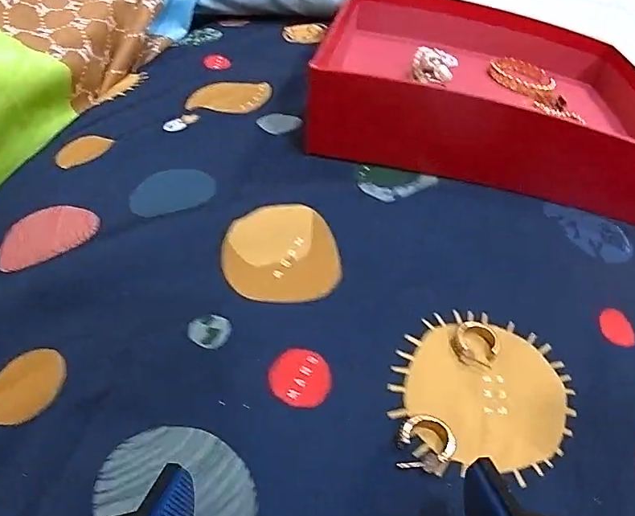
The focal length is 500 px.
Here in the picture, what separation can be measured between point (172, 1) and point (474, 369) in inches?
15.23

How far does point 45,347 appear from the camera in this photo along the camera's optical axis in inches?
6.06

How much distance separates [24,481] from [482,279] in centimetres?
18.4

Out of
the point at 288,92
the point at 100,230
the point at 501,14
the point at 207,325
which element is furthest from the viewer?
the point at 501,14

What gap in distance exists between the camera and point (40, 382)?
0.14 m

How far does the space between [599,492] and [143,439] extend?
14.8 centimetres

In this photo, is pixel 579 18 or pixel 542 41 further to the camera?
pixel 579 18

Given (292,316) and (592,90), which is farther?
(592,90)

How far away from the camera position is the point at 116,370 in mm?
151

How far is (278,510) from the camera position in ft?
0.41

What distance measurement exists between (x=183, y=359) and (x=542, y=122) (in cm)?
18.7

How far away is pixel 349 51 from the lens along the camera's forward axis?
369 mm

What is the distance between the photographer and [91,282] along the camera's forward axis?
17.8 centimetres

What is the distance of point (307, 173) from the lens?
238mm

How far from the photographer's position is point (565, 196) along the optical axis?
0.770ft

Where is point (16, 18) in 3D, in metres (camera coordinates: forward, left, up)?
(0.261, 0.199, 0.171)

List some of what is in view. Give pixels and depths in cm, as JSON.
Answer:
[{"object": "navy planet-pattern bedspread", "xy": [133, 264], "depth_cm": 18.5}, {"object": "shallow red cardboard tray", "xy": [486, 152], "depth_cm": 22.9}]

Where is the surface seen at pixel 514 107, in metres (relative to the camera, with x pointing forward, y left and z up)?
(0.209, -0.089, 0.072)
